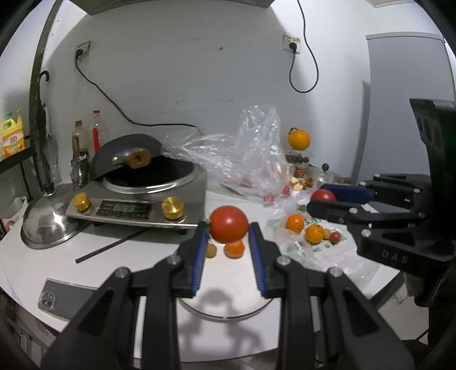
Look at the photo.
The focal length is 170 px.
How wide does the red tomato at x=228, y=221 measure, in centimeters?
I'd estimate 2.6 cm.

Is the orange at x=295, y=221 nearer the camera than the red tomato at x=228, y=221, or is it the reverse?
The red tomato sits closer.

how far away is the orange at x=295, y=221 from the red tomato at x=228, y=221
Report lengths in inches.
It comes to 11.7 in.

